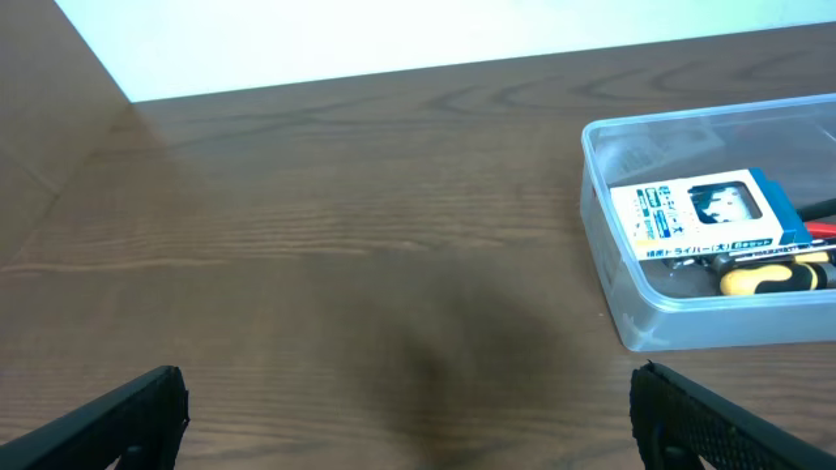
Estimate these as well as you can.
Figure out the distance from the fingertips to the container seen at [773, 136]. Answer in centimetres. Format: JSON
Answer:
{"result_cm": 44.5}
